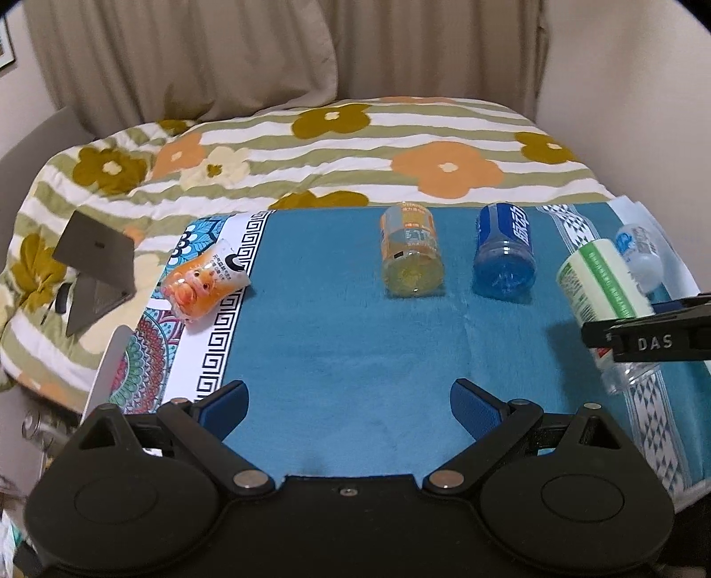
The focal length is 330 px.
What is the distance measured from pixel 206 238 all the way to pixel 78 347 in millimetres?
487

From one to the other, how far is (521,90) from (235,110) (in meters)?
1.283

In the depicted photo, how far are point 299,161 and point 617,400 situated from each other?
35.68 inches

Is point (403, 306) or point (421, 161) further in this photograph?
point (421, 161)

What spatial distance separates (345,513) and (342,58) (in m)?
1.485

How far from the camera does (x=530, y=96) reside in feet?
3.503

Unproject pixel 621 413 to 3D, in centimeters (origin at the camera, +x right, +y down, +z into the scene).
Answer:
(25.9, 10.0, 22.3)

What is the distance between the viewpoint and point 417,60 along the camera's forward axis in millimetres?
1085

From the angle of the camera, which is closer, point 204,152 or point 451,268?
point 451,268

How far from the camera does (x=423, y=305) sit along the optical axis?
0.319 meters

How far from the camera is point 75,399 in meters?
0.543

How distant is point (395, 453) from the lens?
23.9 cm

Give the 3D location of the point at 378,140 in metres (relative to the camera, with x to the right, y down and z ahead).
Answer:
(0.085, -0.489, 0.881)

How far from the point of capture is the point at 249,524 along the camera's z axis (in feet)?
0.156

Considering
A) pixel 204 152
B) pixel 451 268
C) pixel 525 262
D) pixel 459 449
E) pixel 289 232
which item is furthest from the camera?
pixel 204 152

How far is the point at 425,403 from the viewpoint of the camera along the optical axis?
26.2cm

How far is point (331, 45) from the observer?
3.015 ft

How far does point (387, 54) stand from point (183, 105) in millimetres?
945

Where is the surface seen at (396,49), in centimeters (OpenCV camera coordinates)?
(19.3, -106.5, 104.8)

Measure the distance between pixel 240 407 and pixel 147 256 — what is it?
76.6 centimetres

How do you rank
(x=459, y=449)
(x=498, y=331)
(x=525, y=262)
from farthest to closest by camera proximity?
(x=498, y=331), (x=525, y=262), (x=459, y=449)

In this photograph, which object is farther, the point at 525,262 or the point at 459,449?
the point at 525,262

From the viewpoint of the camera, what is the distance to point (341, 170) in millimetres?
809
